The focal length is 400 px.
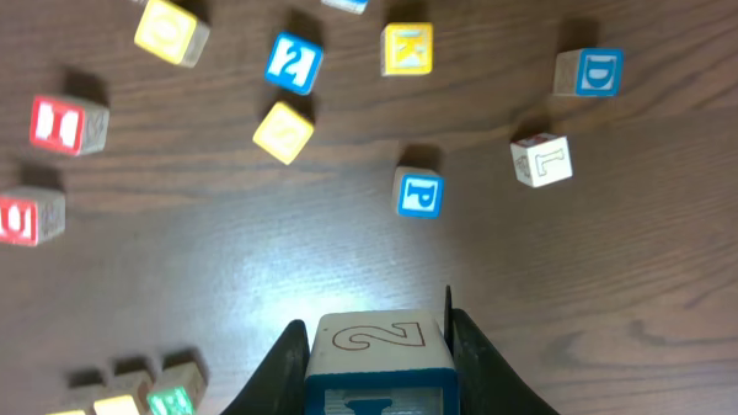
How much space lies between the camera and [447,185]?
0.315 meters

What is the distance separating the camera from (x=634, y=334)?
14.58 inches

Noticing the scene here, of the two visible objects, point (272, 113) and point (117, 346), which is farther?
point (117, 346)

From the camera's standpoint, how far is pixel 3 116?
0.897 feet

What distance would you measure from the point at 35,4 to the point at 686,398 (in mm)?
640

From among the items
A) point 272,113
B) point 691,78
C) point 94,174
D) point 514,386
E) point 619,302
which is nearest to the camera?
point 514,386

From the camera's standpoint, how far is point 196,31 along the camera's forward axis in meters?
0.247

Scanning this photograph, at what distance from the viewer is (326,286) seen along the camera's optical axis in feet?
1.081

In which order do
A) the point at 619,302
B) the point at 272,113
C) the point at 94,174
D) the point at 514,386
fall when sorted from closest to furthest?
1. the point at 514,386
2. the point at 272,113
3. the point at 94,174
4. the point at 619,302

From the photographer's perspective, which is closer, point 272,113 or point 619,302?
point 272,113

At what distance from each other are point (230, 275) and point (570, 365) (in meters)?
0.317

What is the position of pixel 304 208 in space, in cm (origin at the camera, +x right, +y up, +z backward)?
(-5.0, -0.1, -31.0)

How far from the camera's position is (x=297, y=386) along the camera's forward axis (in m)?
0.073

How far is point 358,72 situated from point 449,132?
82 mm

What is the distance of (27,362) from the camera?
12.76 inches

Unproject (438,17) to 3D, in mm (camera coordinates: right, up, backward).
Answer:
(50, 135, -282)

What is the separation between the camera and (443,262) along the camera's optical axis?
333 millimetres

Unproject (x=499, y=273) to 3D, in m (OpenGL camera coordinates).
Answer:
(0.111, -0.056, -0.340)

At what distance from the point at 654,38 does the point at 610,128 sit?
7.2cm

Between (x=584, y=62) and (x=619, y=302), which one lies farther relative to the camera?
(x=619, y=302)

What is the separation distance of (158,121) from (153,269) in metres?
0.116

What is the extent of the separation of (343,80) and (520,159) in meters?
0.143

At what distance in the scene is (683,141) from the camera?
324 millimetres
